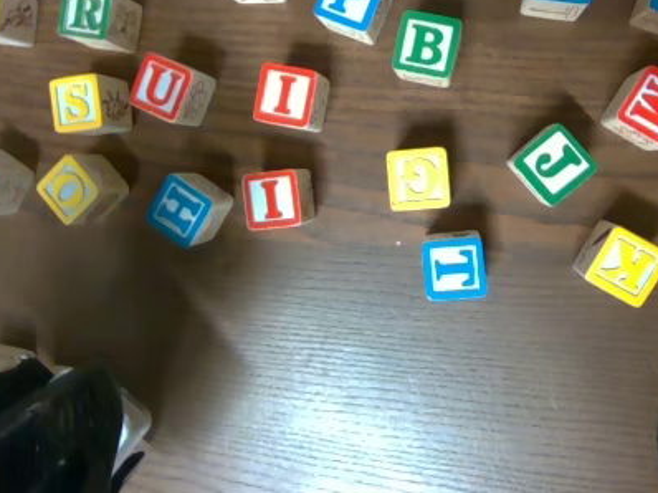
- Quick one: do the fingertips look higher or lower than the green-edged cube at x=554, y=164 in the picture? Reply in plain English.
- In the picture, the fingertips appear lower than the green-edged cube at x=554, y=164.
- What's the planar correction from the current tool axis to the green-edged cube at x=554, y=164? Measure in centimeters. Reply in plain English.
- In the gripper's own frame, pointing the fingers straight at the green-edged cube at x=554, y=164 calls for a shift of 8.6 cm to the right and 2.4 cm down.
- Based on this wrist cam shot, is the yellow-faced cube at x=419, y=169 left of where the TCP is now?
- No.
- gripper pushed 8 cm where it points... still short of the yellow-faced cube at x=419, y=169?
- Yes.
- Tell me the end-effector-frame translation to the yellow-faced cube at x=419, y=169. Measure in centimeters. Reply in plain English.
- Using the gripper's own axes, the move from the fingertips to the yellow-faced cube at x=419, y=169 is 2.1 cm to the right, 3.0 cm down and 17.8 cm forward.
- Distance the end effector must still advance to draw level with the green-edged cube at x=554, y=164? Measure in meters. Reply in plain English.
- The remaining forward travel before the fingers are even with the green-edged cube at x=554, y=164 is 0.170 m.
